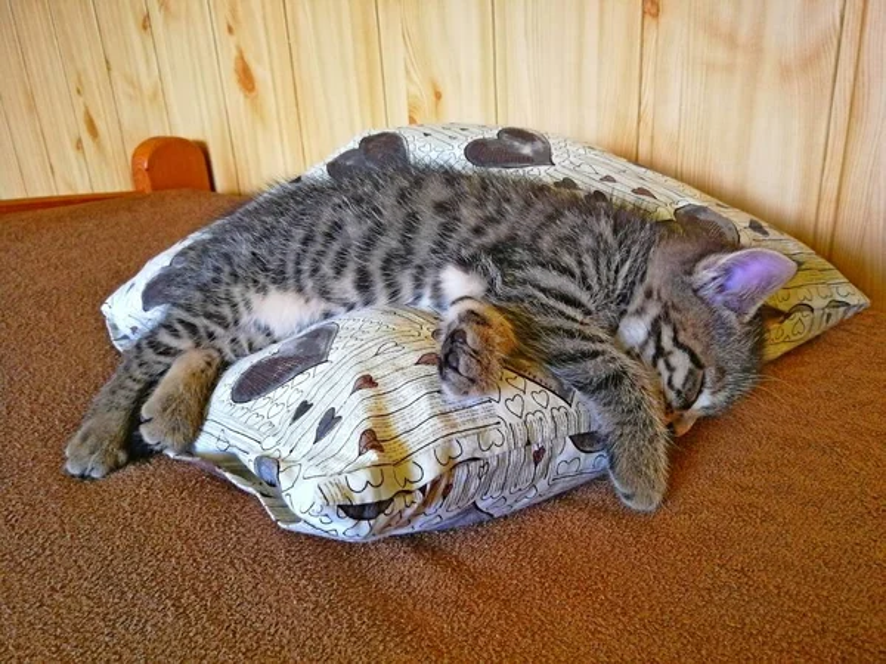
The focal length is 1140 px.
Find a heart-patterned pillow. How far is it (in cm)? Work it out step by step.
Location: (415, 431)
Edges: (203, 455), (787, 236)
Apparent span = sqrt((787 - 203)**2 + (455 - 236)**2) = 624 px
Real span ~ 28.3 cm
Distance = focal length * real span / apparent span = 1140 * 28.3 / 624 = 51.7 cm
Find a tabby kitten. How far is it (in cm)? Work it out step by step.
Location: (486, 285)
Edges: (167, 309), (793, 267)
Apparent span = sqrt((793 - 167)**2 + (309 - 267)**2) = 627 px
Real span ~ 32.5 cm
Distance = focal length * real span / apparent span = 1140 * 32.5 / 627 = 59.1 cm
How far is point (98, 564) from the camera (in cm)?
47.8
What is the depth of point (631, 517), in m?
0.503
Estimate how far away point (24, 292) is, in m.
0.708
